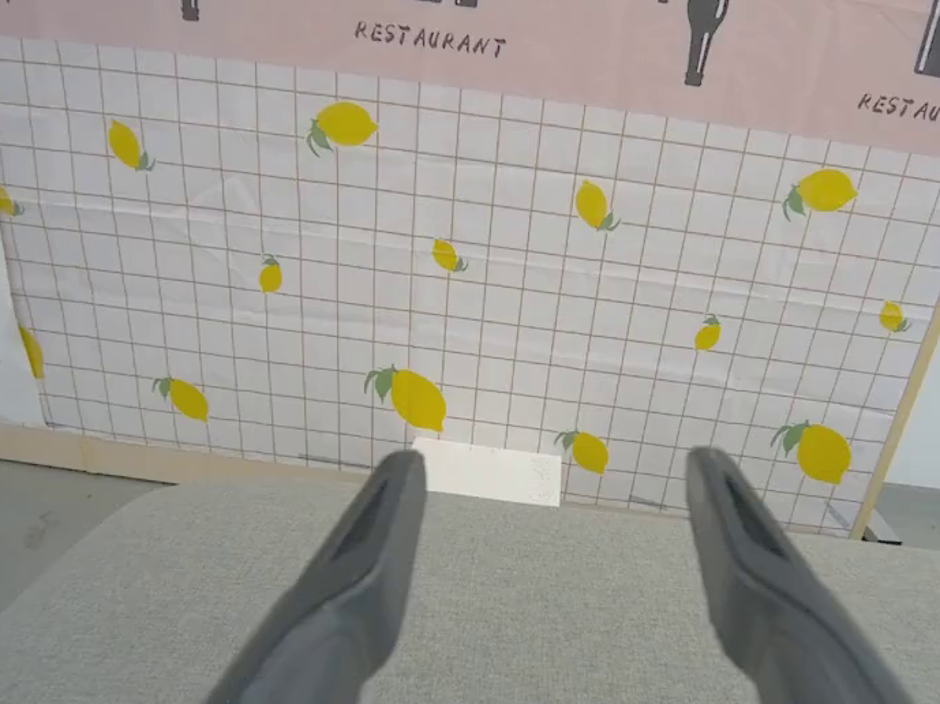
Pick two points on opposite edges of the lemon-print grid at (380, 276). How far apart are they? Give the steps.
Physical size ≈ 122.7 cm
Edges: (3, 228), (919, 345)
Size in pixels = √((919 − 3)² + (345 − 228)²) = 923 px
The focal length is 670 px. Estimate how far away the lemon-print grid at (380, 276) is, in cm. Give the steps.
Distance from the camera = focal length × physical size / size in pixels = 670 × 122.7 / 923 = 89.1 cm
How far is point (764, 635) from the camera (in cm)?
7.5
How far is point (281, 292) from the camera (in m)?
0.88
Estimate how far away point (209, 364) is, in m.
0.94
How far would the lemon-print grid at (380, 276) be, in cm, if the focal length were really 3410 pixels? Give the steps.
Distance from the camera = focal length × physical size / size in pixels = 3410 × 122.7 / 923 = 453.3 cm
